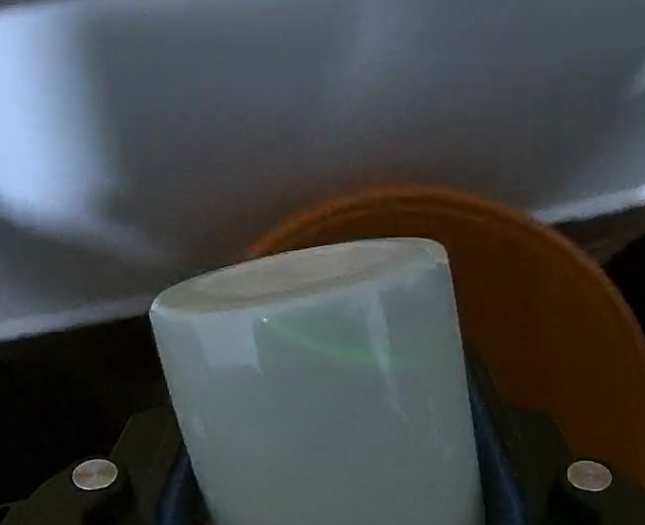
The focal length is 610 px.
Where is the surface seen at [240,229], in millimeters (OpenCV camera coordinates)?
(-48, -19, 352)

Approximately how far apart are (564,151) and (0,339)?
42.3 centimetres

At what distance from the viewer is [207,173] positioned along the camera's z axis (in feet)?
0.918

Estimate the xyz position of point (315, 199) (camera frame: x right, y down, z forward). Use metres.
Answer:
(-0.004, -0.035, 0.337)

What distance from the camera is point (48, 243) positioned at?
0.305 metres

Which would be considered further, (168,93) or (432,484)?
(168,93)

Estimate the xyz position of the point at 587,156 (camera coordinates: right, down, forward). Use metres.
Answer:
(0.179, -0.070, 0.380)

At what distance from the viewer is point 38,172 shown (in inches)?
9.40

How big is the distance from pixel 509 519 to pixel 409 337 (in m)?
0.031

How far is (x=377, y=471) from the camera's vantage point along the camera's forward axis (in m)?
0.071

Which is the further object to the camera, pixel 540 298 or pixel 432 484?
pixel 540 298

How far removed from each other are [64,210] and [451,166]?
0.212 m

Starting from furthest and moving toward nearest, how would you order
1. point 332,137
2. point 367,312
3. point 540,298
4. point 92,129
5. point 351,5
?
1. point 540,298
2. point 332,137
3. point 92,129
4. point 351,5
5. point 367,312

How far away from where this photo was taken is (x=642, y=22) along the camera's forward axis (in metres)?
0.232

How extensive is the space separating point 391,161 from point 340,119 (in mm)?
63

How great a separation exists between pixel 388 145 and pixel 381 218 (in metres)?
0.037

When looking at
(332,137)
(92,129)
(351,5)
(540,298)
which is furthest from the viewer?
(540,298)

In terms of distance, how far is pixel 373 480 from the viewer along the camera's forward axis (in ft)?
0.231

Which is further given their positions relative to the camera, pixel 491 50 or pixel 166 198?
pixel 166 198

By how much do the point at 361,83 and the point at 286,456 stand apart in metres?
0.195

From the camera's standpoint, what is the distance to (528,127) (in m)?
0.315

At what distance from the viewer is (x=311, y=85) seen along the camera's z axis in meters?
0.232

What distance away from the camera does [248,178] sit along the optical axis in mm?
295
